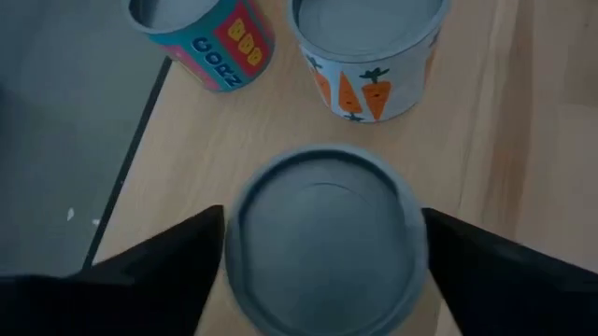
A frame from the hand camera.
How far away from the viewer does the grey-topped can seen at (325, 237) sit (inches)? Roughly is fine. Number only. 4
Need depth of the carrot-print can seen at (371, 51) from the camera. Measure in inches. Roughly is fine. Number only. 5
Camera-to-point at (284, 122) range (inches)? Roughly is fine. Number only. 7
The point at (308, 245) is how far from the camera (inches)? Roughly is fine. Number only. 4
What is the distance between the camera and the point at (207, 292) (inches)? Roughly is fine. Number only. 4
